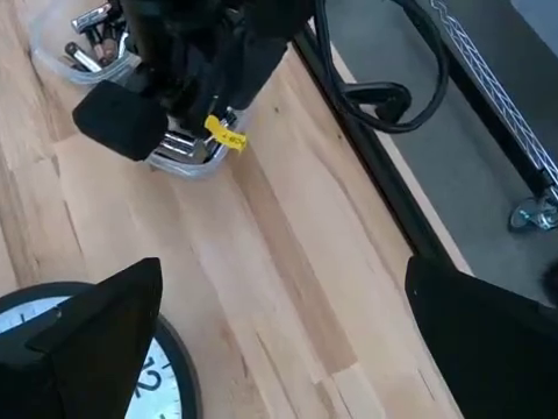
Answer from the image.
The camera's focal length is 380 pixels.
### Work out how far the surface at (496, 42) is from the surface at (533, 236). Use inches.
30.4 in

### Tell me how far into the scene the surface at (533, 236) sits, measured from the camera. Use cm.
125.9 cm

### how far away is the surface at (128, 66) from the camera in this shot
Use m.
0.366 m

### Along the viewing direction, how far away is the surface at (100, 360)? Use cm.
6.8 cm

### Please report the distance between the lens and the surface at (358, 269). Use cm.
35.5 cm

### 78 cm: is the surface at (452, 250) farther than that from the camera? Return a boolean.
false

